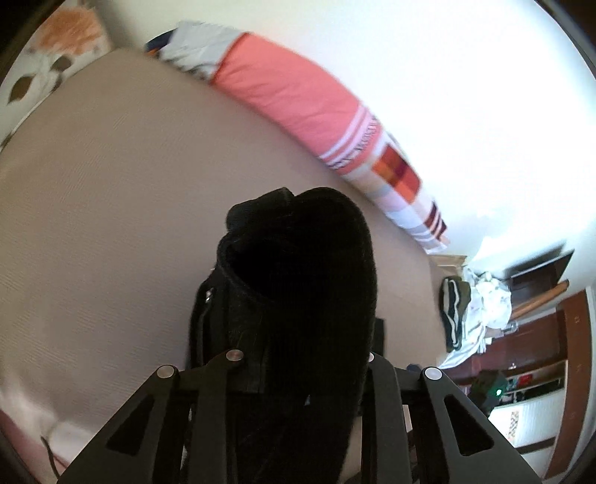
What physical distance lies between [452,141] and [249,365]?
708mm

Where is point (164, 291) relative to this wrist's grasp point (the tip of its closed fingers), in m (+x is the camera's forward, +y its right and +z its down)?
(0.082, -0.142, 0.007)

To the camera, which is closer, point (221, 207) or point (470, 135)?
point (221, 207)

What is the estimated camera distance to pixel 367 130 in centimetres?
44.2

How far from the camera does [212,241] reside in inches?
10.66

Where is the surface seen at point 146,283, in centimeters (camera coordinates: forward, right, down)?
(20.1, -15.9, 3.3)

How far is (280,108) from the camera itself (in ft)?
1.32

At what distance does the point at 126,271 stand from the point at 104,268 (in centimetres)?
2.6

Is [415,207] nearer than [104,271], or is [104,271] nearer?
[104,271]

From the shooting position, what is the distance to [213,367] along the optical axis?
0.08 m

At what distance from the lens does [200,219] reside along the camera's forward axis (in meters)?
0.27

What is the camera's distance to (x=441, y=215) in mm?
711

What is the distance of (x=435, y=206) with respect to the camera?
644 mm

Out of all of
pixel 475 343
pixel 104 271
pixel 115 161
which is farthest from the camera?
pixel 475 343

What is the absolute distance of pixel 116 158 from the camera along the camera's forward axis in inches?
8.00

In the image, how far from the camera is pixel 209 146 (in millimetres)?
309

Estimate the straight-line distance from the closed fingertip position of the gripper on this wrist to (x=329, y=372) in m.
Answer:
0.06

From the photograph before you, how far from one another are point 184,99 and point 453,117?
62.4 cm

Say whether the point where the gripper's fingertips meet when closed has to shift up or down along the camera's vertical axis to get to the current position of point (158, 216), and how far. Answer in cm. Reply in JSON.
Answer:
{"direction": "up", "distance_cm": 7.7}

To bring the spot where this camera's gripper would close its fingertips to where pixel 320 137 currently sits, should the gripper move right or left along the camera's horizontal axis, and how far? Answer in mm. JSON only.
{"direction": "right", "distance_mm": 48}

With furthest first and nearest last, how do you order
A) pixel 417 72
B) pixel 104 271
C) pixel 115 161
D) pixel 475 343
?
pixel 475 343
pixel 417 72
pixel 115 161
pixel 104 271

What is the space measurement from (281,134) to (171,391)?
0.48 m

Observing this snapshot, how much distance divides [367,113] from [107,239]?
1.743 ft

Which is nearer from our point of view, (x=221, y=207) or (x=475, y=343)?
(x=221, y=207)

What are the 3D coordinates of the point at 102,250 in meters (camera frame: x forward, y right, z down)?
(0.175, -0.203, -0.002)

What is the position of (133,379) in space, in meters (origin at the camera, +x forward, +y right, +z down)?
(0.156, -0.161, 0.124)

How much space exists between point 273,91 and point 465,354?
4.600ft
